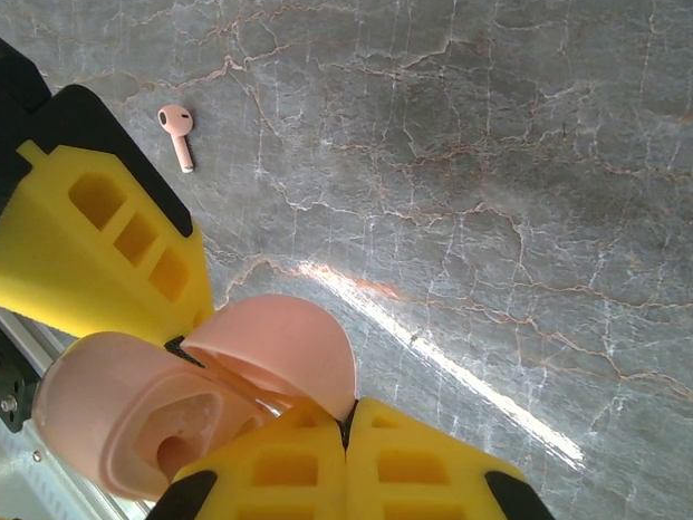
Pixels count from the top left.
[request] Camera-to-spot at (171, 42) range?
(A) 22.0cm (B) 39.8cm (C) 12.2cm (D) 72.0cm
[reply] A
[request] Range to the spot at (95, 78)?
(A) 14.6cm (B) 25.6cm
[reply] B
[request] What's the camera's distance to the spot at (496, 367)?
(A) 30.2cm (B) 16.3cm
[reply] B
[request] Let me know the depth of the spot at (320, 410).
(A) 13.2cm (B) 5.1cm (C) 21.2cm (D) 8.2cm
[reply] D
